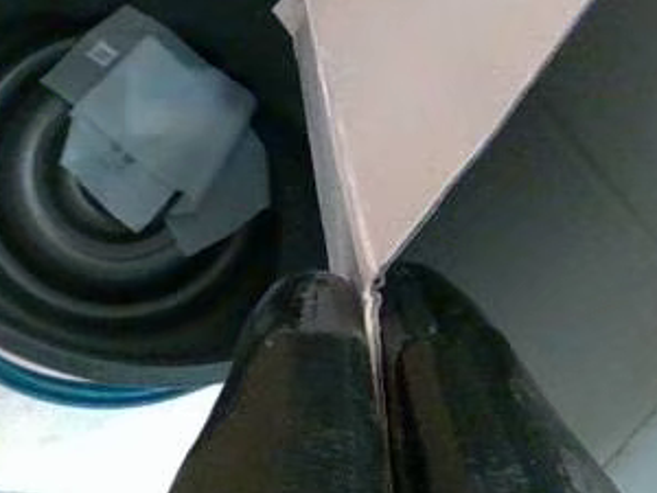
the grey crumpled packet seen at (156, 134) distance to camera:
63.3 cm
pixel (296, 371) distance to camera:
7.0 cm
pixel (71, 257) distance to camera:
60.8 cm
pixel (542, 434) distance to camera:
6.5 cm
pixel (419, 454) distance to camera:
6.7 cm
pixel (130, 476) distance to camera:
62.1 cm
